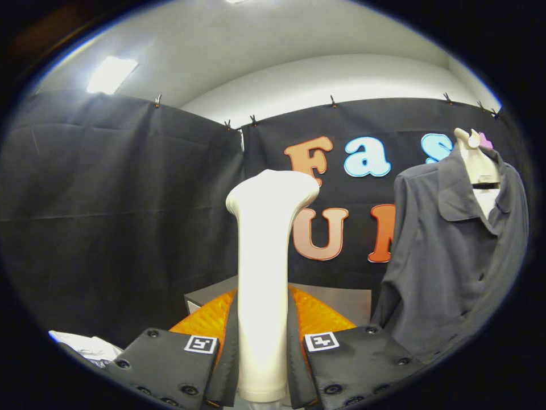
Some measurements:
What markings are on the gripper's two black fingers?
Each one has a small square black-and-white marker on it.

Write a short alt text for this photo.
A robot gripper with a pale handheld object faces a dark shirt on a hanger and colourful letters on a black curtain.

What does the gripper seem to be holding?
It seems to be holding an upright, cream-white object with a long body and a wider head, which looks like a handheld garment steamer.

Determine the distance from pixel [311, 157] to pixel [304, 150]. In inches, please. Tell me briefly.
It's about 2.9 in.

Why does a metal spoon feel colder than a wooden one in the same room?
Metal conducts heat away from your hand faster than wood does, so it feels colder even at the same temperature.

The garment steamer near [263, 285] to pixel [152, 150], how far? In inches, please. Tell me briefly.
Roughly 32.8 in.

